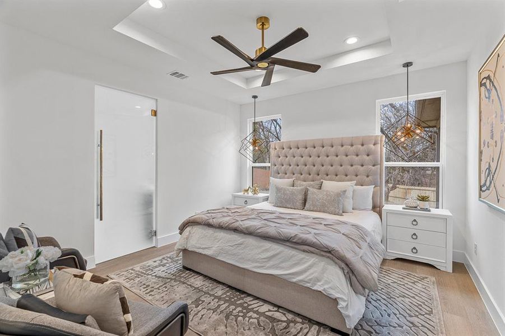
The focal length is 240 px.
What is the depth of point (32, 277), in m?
1.438
